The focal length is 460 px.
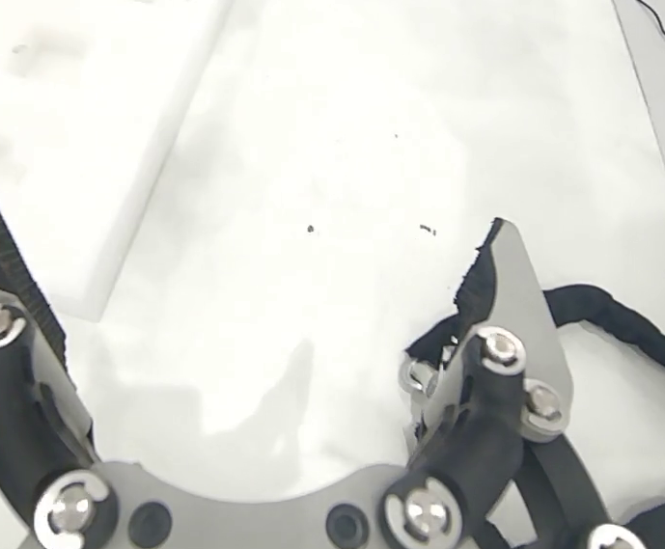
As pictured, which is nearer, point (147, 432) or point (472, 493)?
point (472, 493)

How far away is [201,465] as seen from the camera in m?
0.260

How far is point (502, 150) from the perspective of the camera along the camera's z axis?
37.4 cm

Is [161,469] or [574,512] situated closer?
[574,512]

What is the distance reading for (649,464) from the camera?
32.3cm

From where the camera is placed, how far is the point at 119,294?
273 mm

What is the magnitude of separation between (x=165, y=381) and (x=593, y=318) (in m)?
0.271

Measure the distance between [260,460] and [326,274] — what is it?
0.116m

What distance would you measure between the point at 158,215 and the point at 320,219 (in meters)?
0.110

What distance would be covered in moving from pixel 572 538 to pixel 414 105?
337 mm

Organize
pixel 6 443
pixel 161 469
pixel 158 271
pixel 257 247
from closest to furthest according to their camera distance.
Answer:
pixel 6 443 < pixel 161 469 < pixel 158 271 < pixel 257 247

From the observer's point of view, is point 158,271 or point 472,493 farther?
point 158,271

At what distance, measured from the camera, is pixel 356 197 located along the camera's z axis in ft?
1.089

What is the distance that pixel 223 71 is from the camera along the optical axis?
33.8cm

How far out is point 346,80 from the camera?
0.361 m

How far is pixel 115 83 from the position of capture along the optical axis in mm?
275

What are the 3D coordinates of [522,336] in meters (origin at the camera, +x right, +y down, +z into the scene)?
(0.037, 0.012, 0.101)

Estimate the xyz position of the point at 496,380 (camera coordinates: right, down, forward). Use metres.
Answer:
(0.028, 0.018, 0.090)

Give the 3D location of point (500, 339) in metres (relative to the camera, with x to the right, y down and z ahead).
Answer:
(0.032, 0.012, 0.097)

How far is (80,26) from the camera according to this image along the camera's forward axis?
284mm

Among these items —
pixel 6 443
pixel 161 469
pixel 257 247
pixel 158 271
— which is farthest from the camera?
pixel 257 247

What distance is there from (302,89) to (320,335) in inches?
7.48

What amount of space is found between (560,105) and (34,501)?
44.7cm
